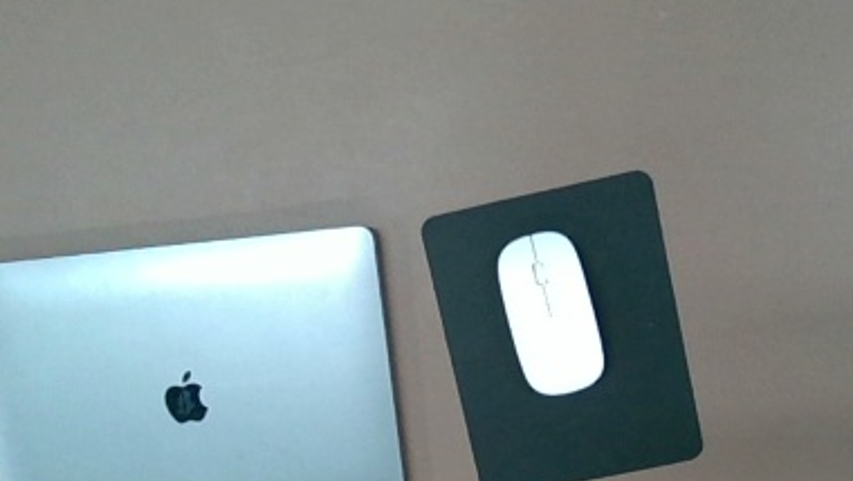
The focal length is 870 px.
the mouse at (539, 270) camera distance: 23.3 in
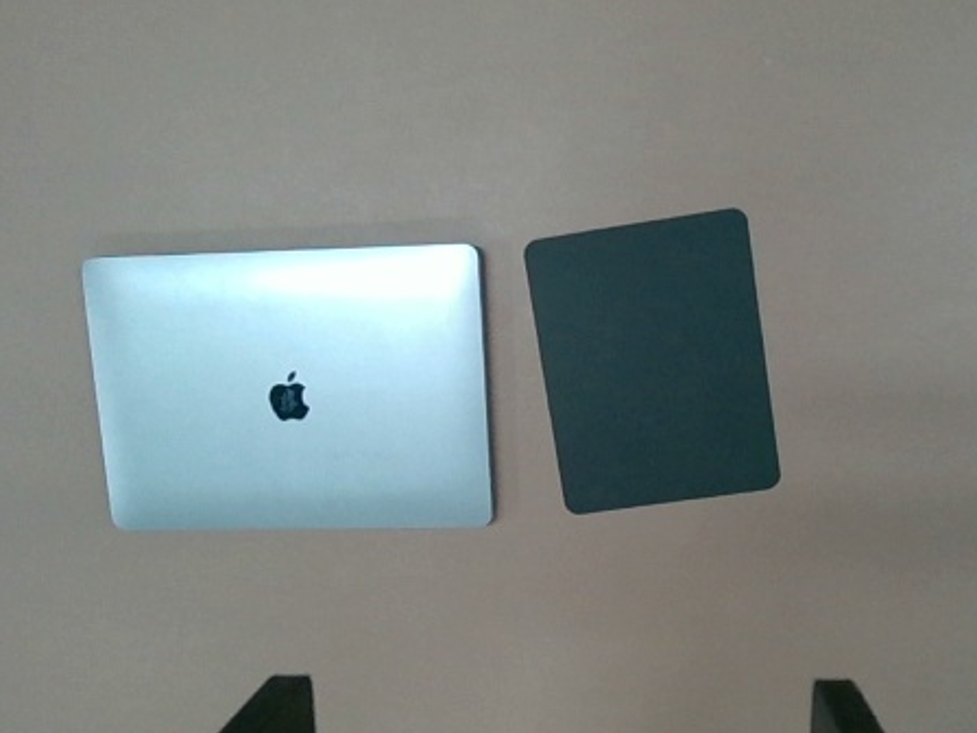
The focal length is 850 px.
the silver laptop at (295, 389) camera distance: 25.0 in
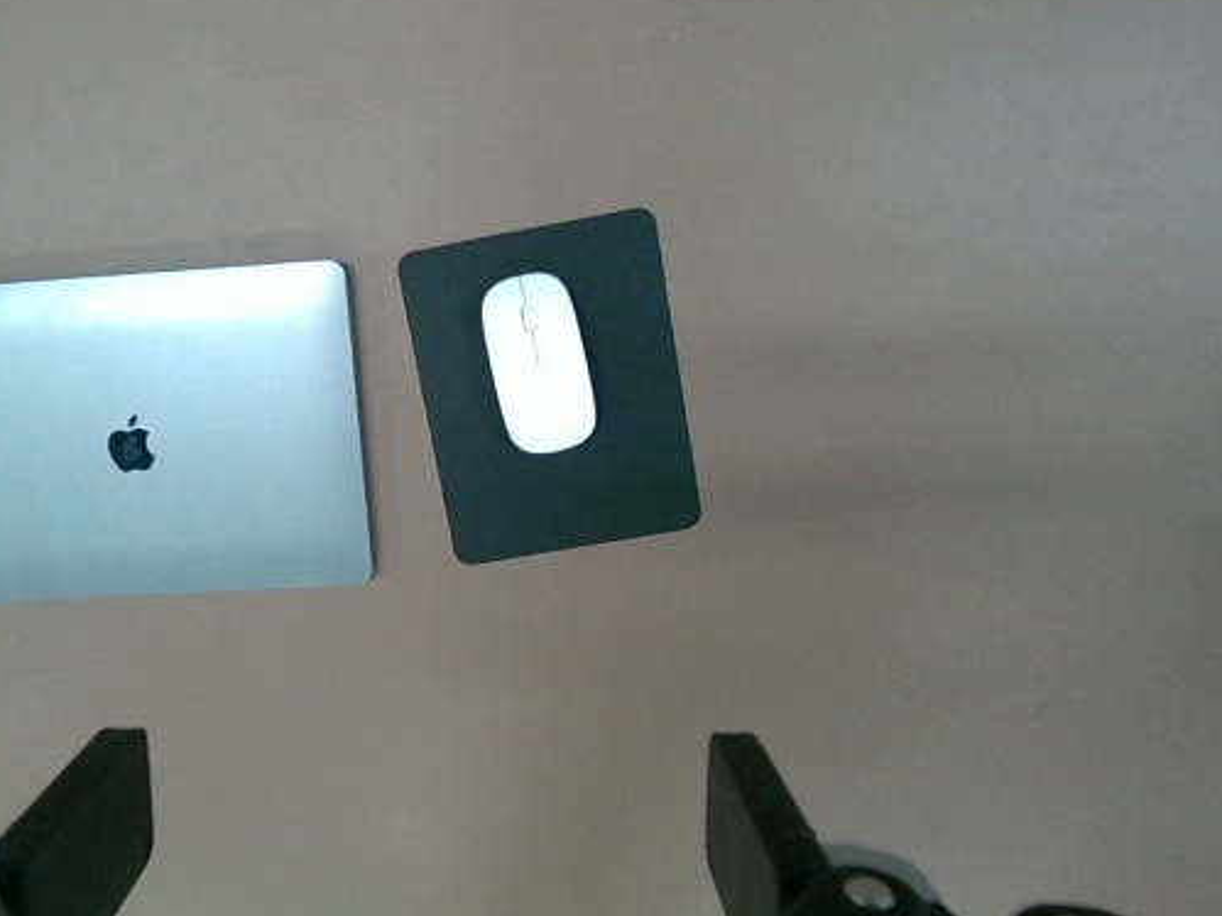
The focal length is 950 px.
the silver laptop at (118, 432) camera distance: 24.3 in
